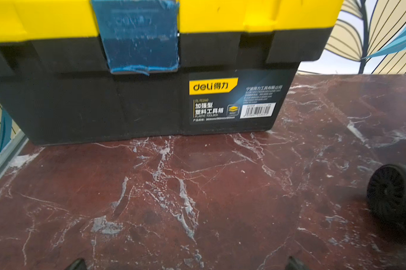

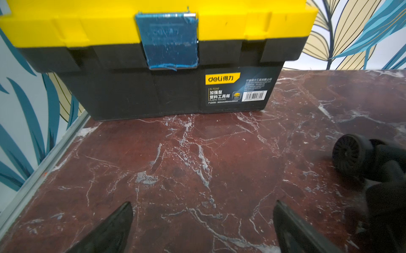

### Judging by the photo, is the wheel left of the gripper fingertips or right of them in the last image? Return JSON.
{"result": "right"}

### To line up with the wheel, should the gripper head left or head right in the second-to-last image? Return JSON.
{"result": "right"}

